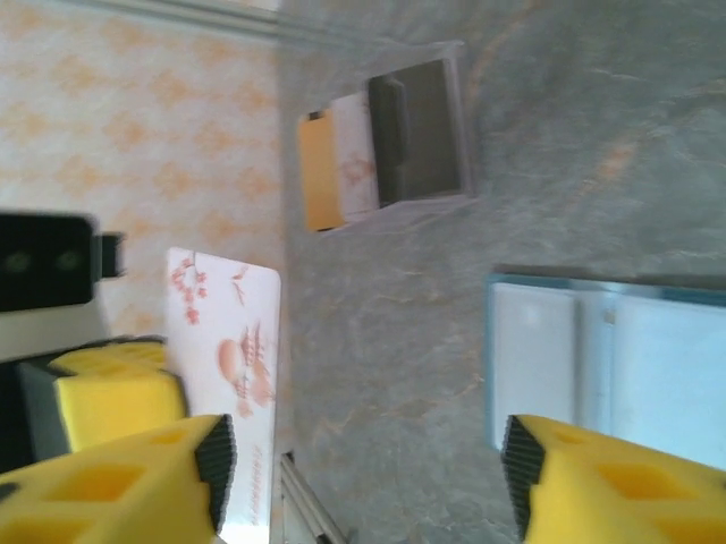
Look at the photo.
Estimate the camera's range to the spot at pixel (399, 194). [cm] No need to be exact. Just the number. 27
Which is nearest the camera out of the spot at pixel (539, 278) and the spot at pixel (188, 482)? spot at pixel (188, 482)
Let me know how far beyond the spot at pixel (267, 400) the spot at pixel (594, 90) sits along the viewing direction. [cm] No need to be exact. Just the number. 8
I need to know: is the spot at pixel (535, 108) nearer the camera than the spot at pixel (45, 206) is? Yes
